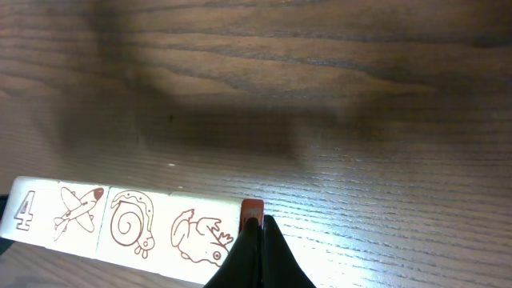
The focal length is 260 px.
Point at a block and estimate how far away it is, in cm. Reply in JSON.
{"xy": [77, 198], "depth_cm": 10.5}
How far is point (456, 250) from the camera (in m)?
0.126
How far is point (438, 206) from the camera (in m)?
0.128
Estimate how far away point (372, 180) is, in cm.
13.9
